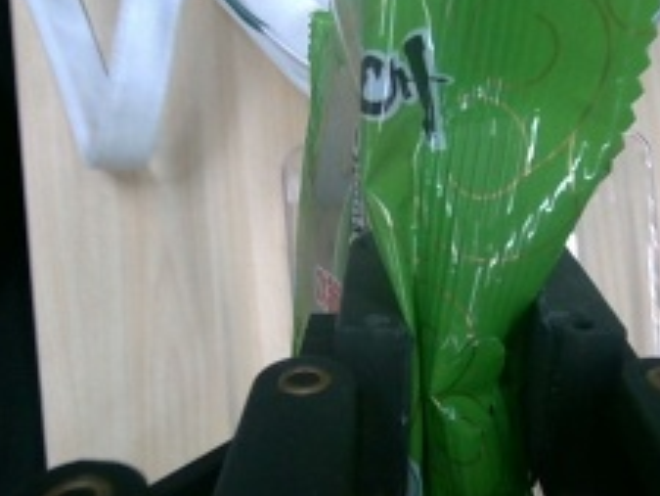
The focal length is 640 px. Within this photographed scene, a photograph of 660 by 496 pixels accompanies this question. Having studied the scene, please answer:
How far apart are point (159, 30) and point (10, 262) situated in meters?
0.222

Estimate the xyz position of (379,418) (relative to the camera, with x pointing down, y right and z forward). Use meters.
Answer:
(0.021, 0.006, 0.079)

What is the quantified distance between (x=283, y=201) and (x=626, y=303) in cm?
19.2

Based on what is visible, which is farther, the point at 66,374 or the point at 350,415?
the point at 66,374

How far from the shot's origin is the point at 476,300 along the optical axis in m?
0.081

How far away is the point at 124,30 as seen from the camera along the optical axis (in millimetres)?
265

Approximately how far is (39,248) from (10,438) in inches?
5.78

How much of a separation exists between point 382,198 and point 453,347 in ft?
0.071

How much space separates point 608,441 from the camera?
0.075m

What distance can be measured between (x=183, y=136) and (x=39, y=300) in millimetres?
107

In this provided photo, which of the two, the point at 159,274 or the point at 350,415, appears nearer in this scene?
the point at 350,415

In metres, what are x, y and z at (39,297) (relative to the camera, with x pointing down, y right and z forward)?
(0.025, -0.142, 0.330)

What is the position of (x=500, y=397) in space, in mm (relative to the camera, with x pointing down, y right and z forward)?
(20, 23, 85)

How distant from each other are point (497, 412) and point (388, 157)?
0.037 meters

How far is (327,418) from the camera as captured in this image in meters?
0.067

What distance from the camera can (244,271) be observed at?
13.00 inches

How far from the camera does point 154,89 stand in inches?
10.97

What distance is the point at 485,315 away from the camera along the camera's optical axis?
8.1cm

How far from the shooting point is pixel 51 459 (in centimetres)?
32.9

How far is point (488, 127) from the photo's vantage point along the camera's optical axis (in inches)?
2.97

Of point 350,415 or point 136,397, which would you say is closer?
point 350,415
